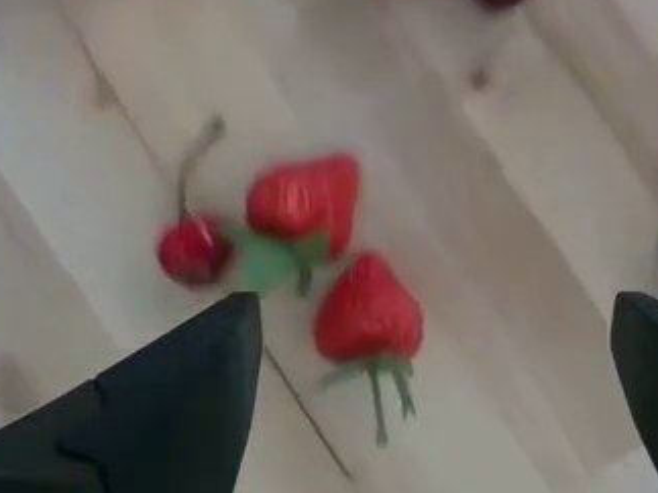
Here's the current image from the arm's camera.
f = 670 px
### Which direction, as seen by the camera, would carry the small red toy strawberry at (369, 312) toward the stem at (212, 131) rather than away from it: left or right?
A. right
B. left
B.

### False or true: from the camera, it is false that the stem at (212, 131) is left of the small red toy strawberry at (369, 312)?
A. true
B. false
B.

